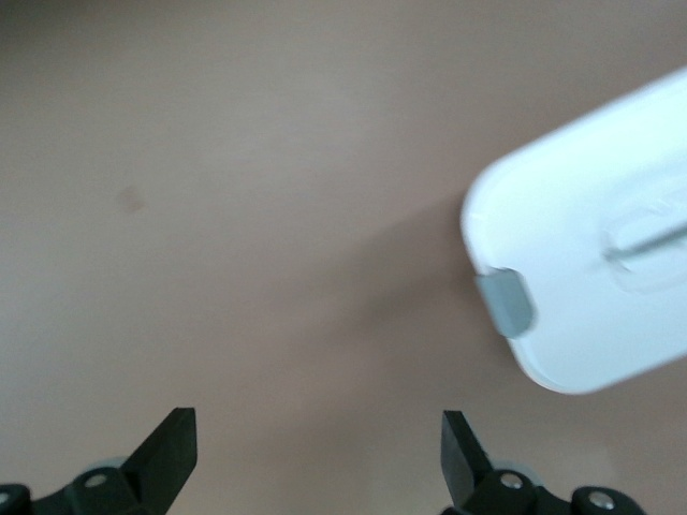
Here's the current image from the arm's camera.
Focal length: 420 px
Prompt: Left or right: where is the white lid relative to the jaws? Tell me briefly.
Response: From what I can see, right.

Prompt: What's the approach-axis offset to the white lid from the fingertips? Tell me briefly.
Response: That'd be 19.2 centimetres.

